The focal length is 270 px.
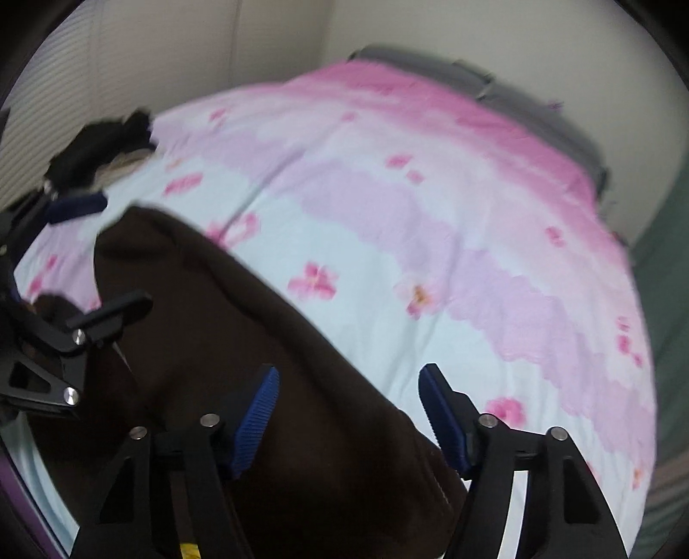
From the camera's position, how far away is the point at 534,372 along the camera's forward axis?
9.43 inches

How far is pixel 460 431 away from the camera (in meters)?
0.069

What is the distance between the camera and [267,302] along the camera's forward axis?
0.208m

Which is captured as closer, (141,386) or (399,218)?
(141,386)

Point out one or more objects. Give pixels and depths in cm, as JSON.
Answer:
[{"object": "pants", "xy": [267, 344], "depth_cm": 19.9}]

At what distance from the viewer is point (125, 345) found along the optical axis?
0.577 ft

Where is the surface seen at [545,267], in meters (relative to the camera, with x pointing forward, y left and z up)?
(0.337, -0.315, 0.046)

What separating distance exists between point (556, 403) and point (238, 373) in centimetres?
33.3

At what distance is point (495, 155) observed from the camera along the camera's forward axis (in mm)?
639

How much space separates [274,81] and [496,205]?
6.259ft

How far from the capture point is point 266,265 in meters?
0.258

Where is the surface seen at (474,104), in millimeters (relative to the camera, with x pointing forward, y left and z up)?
(947, -624, 949)

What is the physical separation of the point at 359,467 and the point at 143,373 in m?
0.184

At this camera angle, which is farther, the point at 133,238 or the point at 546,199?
the point at 546,199

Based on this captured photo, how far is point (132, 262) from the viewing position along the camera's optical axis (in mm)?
231

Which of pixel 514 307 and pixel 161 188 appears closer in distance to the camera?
pixel 514 307

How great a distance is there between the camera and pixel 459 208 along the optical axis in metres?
0.380

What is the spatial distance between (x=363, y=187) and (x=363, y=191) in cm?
1.2
